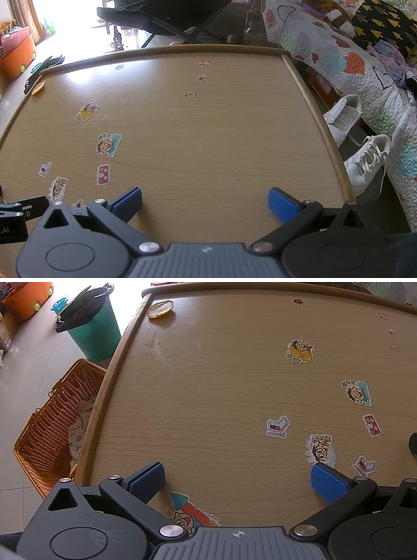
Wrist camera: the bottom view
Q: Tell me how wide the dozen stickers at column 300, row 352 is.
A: I'd put it at 2.7 cm.
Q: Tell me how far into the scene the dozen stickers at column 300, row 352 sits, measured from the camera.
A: That's 21.3 cm.
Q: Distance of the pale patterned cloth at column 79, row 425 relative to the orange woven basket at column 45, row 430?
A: About 13.5 cm, straight-line.
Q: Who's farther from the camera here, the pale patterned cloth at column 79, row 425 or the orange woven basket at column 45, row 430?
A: Probably the pale patterned cloth.
